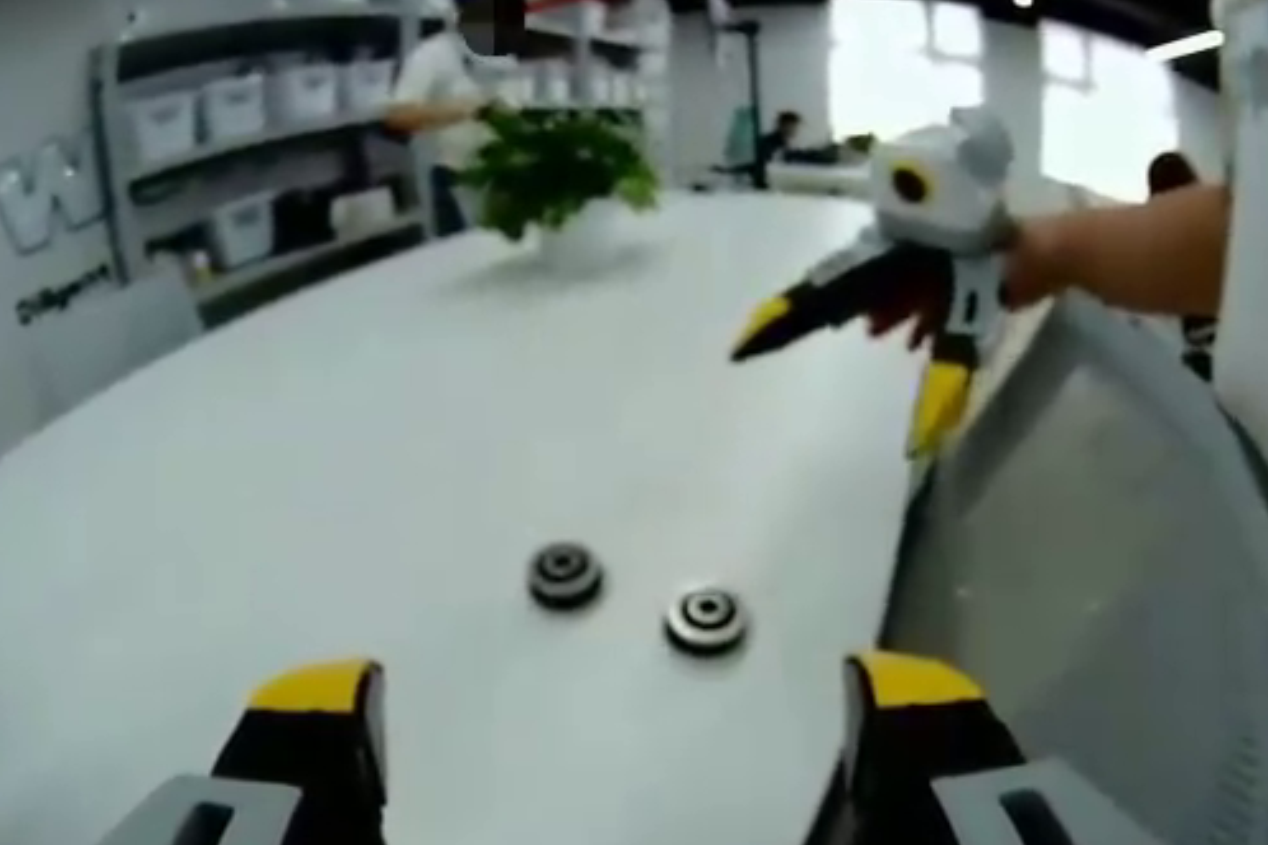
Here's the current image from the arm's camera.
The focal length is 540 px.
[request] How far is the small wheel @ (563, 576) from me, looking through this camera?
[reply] Looks like 11.5 inches.
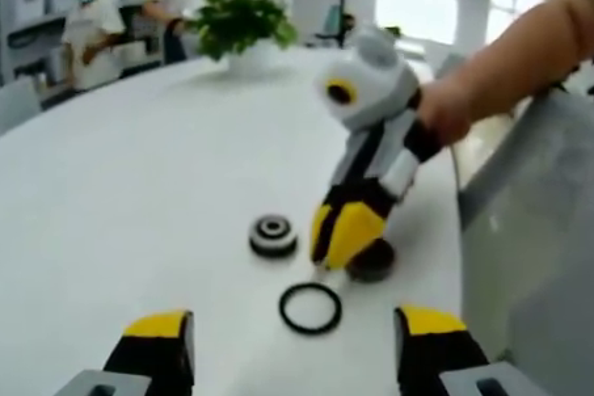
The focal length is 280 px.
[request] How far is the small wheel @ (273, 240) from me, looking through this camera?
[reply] Looks like 8.9 inches.
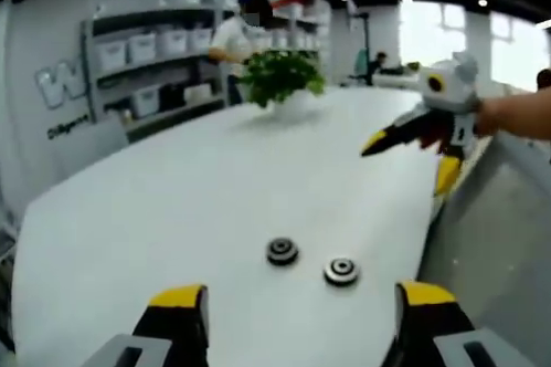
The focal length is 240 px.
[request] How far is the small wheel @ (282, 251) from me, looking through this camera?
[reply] Looks like 11.7 inches.
